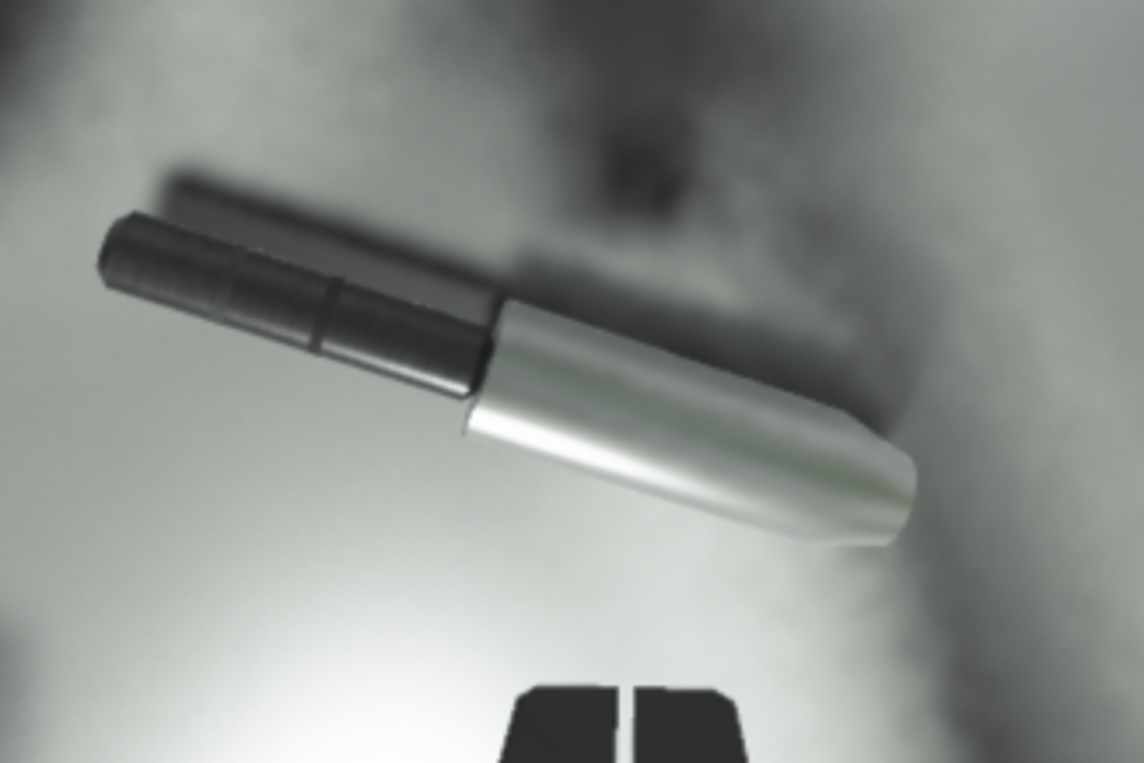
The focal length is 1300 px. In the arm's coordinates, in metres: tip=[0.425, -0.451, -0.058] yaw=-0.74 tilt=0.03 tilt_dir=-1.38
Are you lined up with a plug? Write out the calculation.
Plug: pixel (551, 390)
Going straight down, the gripper lands at: (625, 475)
Gap right in the image ≈ -0.005 m
Gap up in the image ≈ 0.007 m
Image right, in the arm's axes = (cos(yaw), sin(yaw)) = (cos(-0.74), sin(-0.74)) = (0.738, -0.674)
Image up, in the arm's axes = (-sin(yaw), cos(yaw)) = (0.674, 0.738)
Move = gap right × image right + gap up × image up = -0.005 × (0.738, -0.674) + 0.007 × (0.674, 0.738) = (0.001, 0.009) m
Goal = tip + move = (0.425, -0.451) + (0.001, 0.009) = (0.426, -0.442) m
Length of the move = √(0.001² + 0.009²) = 0.009 m
Lined up (within 0.02 m)? 0.009 < 0.02, so yes
